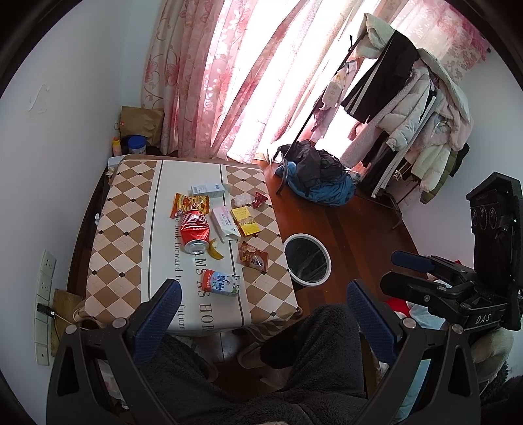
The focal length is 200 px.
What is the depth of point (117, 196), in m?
0.506
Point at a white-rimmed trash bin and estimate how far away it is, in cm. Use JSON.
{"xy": [307, 282], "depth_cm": 77.4}
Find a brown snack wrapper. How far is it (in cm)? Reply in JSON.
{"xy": [253, 257], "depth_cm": 54.4}
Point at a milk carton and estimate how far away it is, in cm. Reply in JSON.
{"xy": [220, 282], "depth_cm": 45.6}
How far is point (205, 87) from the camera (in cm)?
87.8
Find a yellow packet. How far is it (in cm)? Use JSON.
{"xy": [245, 220], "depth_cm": 62.0}
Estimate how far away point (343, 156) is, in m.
1.276
